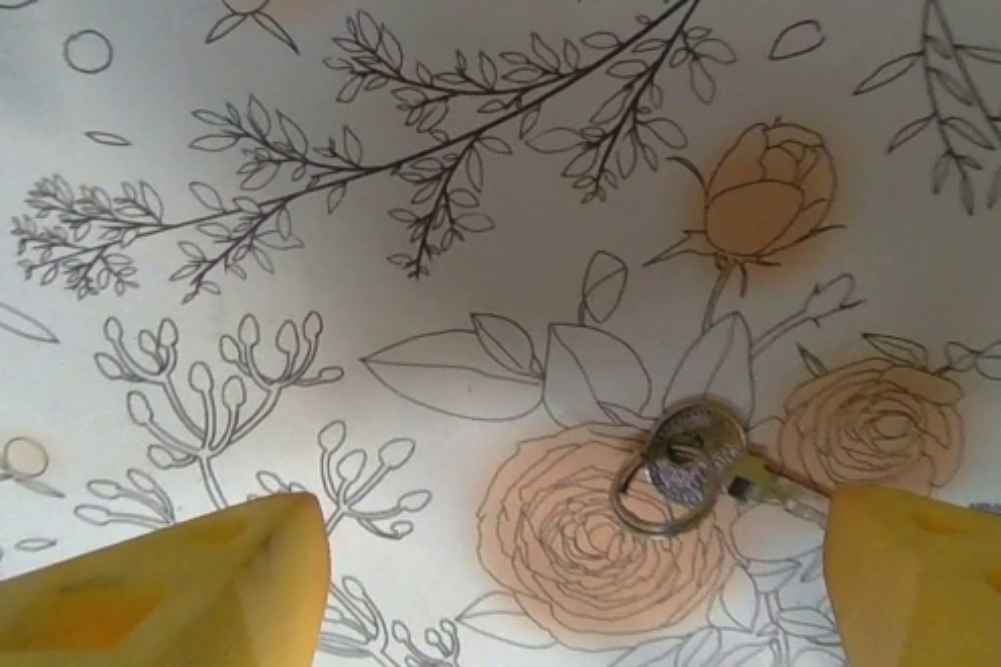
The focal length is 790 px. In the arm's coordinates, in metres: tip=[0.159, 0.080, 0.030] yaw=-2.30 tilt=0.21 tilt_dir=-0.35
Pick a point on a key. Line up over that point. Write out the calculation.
Key: at (694, 469)
Where the gripper would land: (587, 438)
Error right in the picture ≈ 0.015 m
Error up in the picture ≈ -0.005 m
Picture right, in the arm's axes = (cos(yaw), sin(yaw)) = (cos(-2.30), sin(-2.30)) = (-0.666, -0.746)
Picture up, in the arm's axes = (-sin(yaw), cos(yaw)) = (0.746, -0.666)
Move = error right × picture right + error up × picture up = 0.015 × (-0.666, -0.746) + (-0.005) × (0.746, -0.666) = (-0.014, -0.008) m
New position = tip + move = (0.159, 0.080) + (-0.014, -0.008) = (0.145, 0.072) m
Distance to move = √((-0.014)² + (-0.008)²) = 0.016 m
Lined up before moving (within 0.02 m)? 0.016 < 0.02, so yes
